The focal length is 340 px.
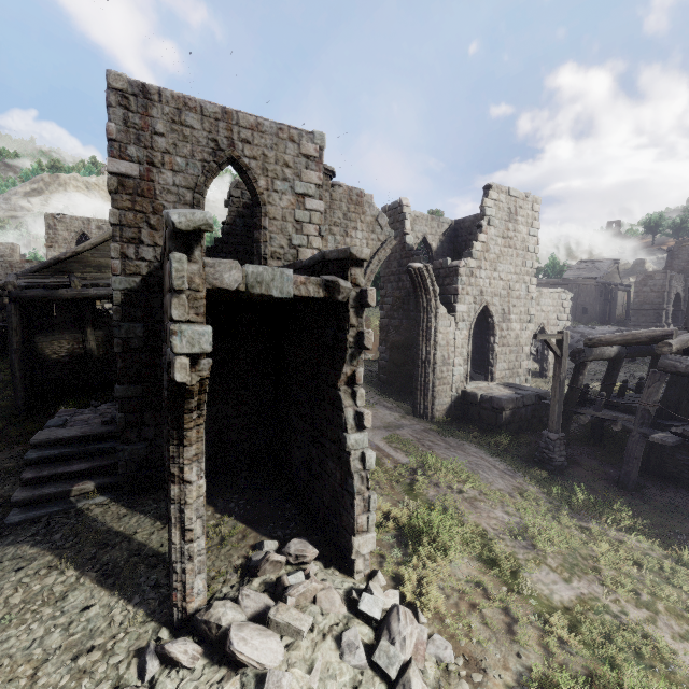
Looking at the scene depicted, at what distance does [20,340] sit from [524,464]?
2087 centimetres

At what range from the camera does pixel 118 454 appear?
9.34 m

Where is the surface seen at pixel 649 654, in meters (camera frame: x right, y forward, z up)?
(5.13, 5.79, -5.20)

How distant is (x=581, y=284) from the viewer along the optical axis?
46.7 metres

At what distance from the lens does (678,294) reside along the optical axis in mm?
37125

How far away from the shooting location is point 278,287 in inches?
216

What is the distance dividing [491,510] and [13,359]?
1917 cm

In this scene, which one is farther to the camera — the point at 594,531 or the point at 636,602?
the point at 594,531

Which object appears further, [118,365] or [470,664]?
[118,365]

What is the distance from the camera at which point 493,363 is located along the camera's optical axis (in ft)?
57.3

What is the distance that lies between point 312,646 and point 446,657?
2211 mm

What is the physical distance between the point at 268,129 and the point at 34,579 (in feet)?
40.9

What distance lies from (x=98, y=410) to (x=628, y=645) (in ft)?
53.5

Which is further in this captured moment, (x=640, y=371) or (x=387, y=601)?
(x=640, y=371)

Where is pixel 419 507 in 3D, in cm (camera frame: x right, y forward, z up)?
(204, 938, -444)

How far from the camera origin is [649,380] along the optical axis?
1066 cm

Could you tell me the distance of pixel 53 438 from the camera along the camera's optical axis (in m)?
10.3

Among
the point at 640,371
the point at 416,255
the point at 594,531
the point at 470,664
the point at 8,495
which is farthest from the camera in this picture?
the point at 640,371

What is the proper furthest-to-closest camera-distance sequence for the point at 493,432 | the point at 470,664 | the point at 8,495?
the point at 493,432, the point at 8,495, the point at 470,664

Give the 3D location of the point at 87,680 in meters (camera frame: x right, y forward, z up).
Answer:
(-3.83, 5.14, -5.02)

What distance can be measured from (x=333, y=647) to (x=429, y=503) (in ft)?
16.4

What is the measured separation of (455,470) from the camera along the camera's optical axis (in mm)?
11070

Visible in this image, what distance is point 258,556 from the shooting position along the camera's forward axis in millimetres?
7203
